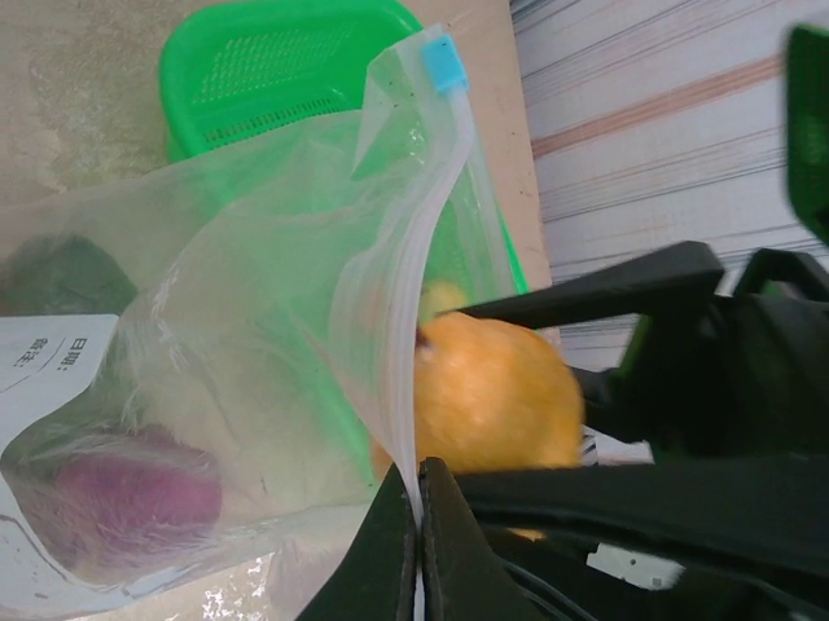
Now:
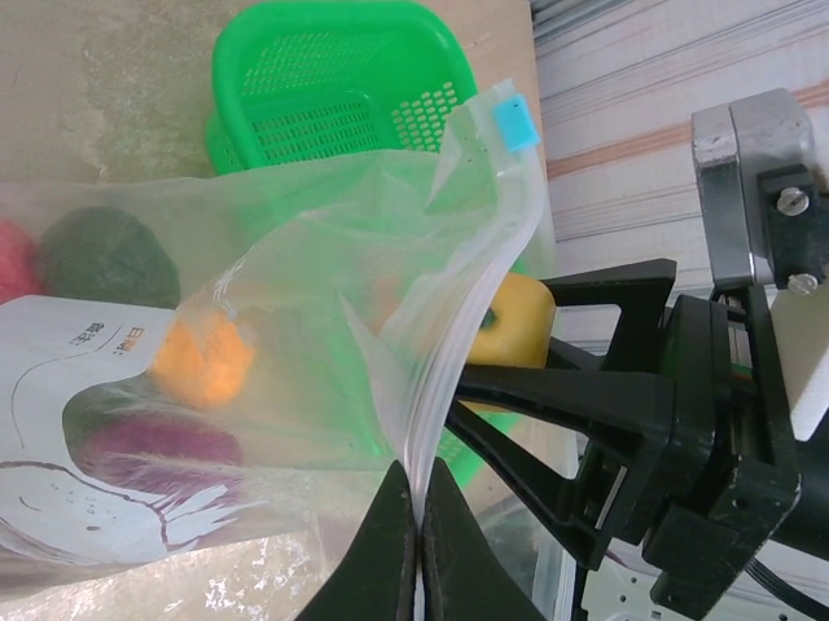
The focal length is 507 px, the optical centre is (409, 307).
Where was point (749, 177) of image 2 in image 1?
moved
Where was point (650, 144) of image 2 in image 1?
[636, 116]
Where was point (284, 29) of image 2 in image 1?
[235, 32]
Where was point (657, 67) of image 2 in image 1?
[639, 36]
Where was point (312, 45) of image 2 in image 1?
[269, 45]
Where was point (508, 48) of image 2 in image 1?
[484, 27]
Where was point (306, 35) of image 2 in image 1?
[260, 36]
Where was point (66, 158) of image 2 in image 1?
[22, 182]
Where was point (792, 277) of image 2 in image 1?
moved
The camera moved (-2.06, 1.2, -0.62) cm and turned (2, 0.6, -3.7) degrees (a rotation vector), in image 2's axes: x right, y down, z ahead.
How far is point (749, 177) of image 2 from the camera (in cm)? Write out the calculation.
Same point in image 1: it moved, so can't triangulate
Depth by eye ≈ 12.1 cm
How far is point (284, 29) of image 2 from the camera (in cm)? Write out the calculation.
Same point in image 1: (235, 32)
Lens distortion: small
Without the rotation = (235, 32) rotated by (-2, -0.6, 3.7) degrees = (250, 43)
Disparity in x = 250 − 284 = -34 px
Pixels from centre = 250 − 409 = -159 px
Depth = (focal length × move right − pixels from centre × move ahead) / disparity = (507 × (-2.06) − (-159) × (-0.62)) / (-34) = (-1044.42 − 98.58) / (-34) = -1143 / (-34) = 33.6 cm
